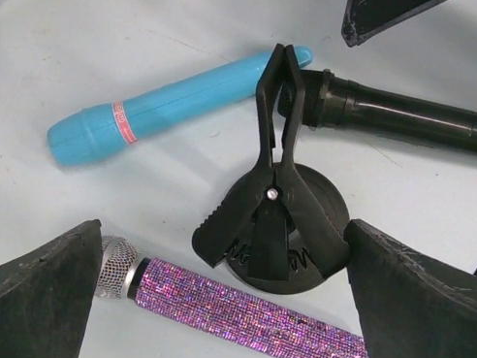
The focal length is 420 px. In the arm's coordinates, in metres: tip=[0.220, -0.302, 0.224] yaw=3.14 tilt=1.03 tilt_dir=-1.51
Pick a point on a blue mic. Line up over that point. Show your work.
Blue mic: at (173, 109)
Where the gripper would land: (222, 230)
Error right in the picture ≈ -0.063 m
Error up in the picture ≈ 0.106 m
Picture right, in the arm's axes = (cos(yaw), sin(yaw)) = (cos(3.14), sin(3.14)) = (-1.000, 0.002)
Picture up, in the arm's axes = (-sin(yaw), cos(yaw)) = (-0.002, -1.000)
Move = error right · picture right + error up · picture up = -0.063 · (-1.000, 0.002) + 0.106 · (-0.002, -1.000) = (0.063, -0.106) m
New position = tip + move = (0.220, -0.302) + (0.063, -0.106) = (0.283, -0.408) m
Length of the move = √(0.063² + (-0.106)²) = 0.123 m
Lined up before moving (within 0.02 m)? 0.123 ≥ 0.02, so no
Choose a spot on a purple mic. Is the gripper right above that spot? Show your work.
Purple mic: at (249, 316)
Where the gripper would land: (222, 230)
Error right in the picture ≈ -0.001 m
Error up in the picture ≈ -0.060 m
Picture right, in the arm's axes = (cos(yaw), sin(yaw)) = (cos(3.14), sin(3.14)) = (-1.000, 0.002)
Picture up, in the arm's axes = (-sin(yaw), cos(yaw)) = (-0.002, -1.000)
Move = error right · picture right + error up · picture up = -0.001 · (-1.000, 0.002) + (-0.060) · (-0.002, -1.000) = (0.001, 0.060) m
New position = tip + move = (0.220, -0.302) + (0.001, 0.060) = (0.221, -0.242) m
Length of the move = √(0.001² + 0.060²) = 0.060 m
Lined up (within 0.02 m)? 0.060 ≥ 0.02, so no
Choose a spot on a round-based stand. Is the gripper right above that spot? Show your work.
Round-based stand: at (277, 198)
Where the gripper would land: (222, 230)
Error right in the picture ≈ 0.020 m
Error up in the picture ≈ 0.011 m
Picture right, in the arm's axes = (cos(yaw), sin(yaw)) = (cos(3.14), sin(3.14)) = (-1.000, 0.002)
Picture up, in the arm's axes = (-sin(yaw), cos(yaw)) = (-0.002, -1.000)
Move = error right · picture right + error up · picture up = 0.020 · (-1.000, 0.002) + 0.011 · (-0.002, -1.000) = (-0.020, -0.011) m
New position = tip + move = (0.220, -0.302) + (-0.020, -0.011) = (0.200, -0.313) m
Length of the move = √((-0.020)² + (-0.011)²) = 0.023 m
Lined up (within 0.02 m)? 0.023 ≥ 0.02, so no
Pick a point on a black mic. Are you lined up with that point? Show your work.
Black mic: at (444, 122)
Where the gripper would land: (222, 230)
Error right in the picture ≈ 0.152 m
Error up in the picture ≈ 0.086 m
Picture right, in the arm's axes = (cos(yaw), sin(yaw)) = (cos(3.14), sin(3.14)) = (-1.000, 0.002)
Picture up, in the arm's axes = (-sin(yaw), cos(yaw)) = (-0.002, -1.000)
Move = error right · picture right + error up · picture up = 0.152 · (-1.000, 0.002) + 0.086 · (-0.002, -1.000) = (-0.152, -0.086) m
New position = tip + move = (0.220, -0.302) + (-0.152, -0.086) = (0.068, -0.388) m
Length of the move = √((-0.152)² + (-0.086)²) = 0.175 m
Lined up (within 0.02 m)? 0.175 ≥ 0.02, so no
